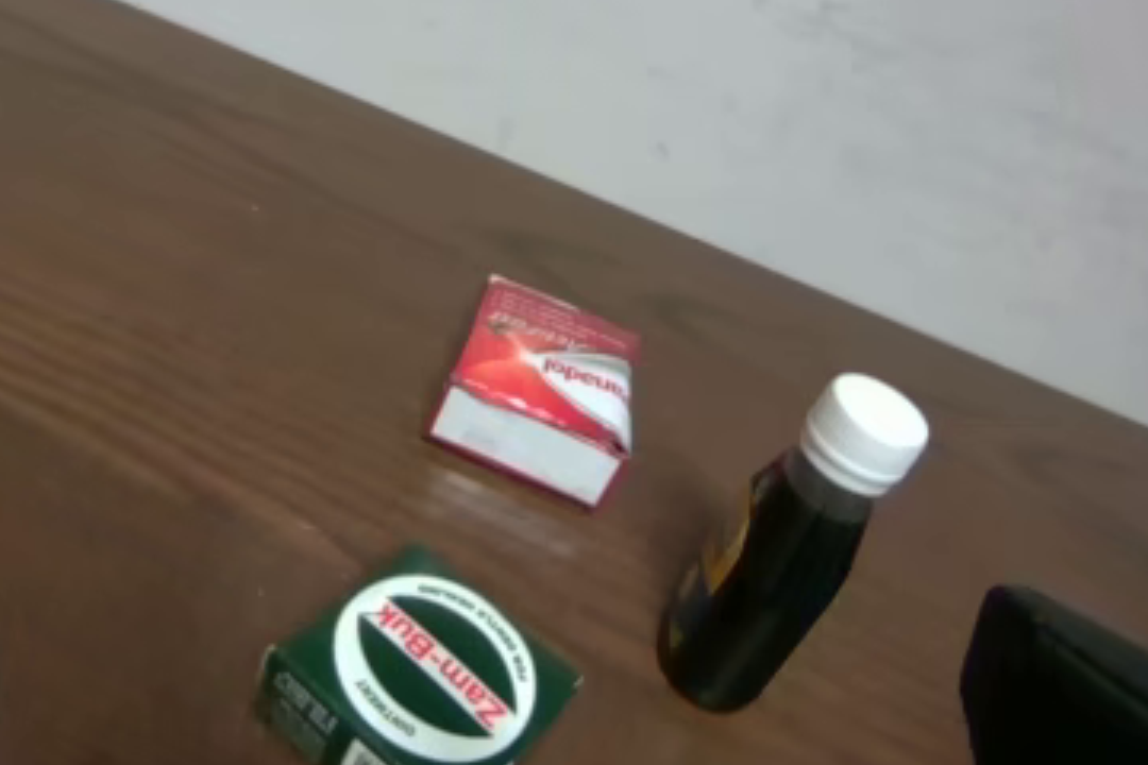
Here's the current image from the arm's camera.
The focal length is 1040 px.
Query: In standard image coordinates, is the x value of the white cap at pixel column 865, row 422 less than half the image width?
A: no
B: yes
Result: A
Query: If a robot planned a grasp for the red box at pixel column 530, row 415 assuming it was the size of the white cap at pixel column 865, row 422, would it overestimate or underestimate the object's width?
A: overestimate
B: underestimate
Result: B
